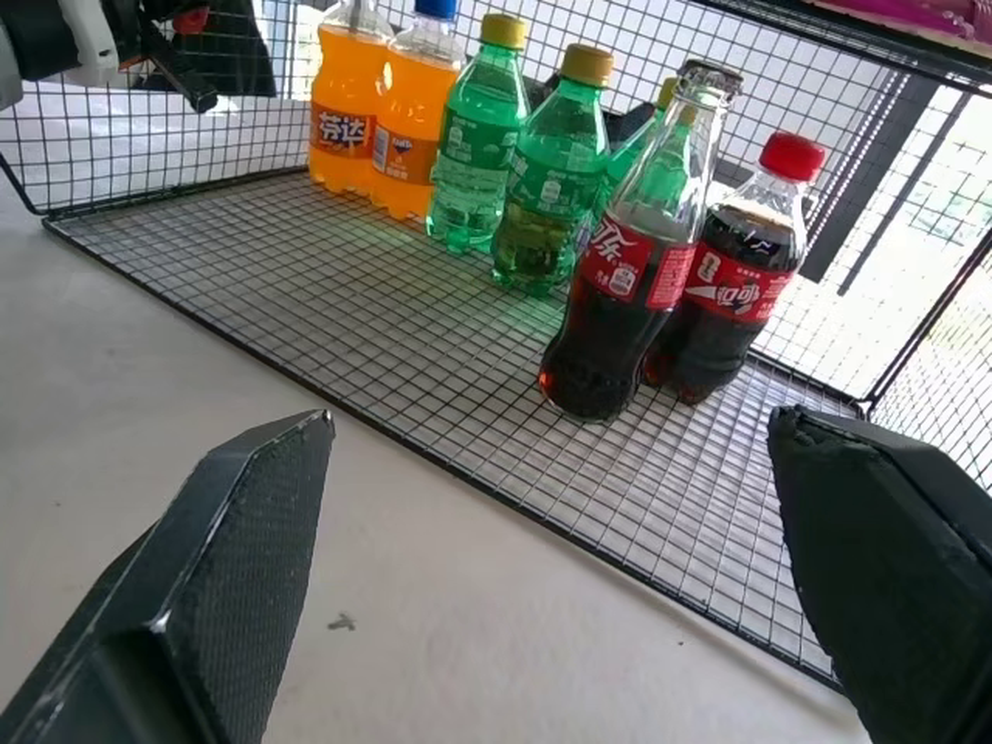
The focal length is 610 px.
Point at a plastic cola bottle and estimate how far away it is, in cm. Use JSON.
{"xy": [741, 272], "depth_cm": 32.4}
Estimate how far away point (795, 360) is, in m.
0.449
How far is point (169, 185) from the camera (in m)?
0.431
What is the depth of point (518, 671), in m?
0.209
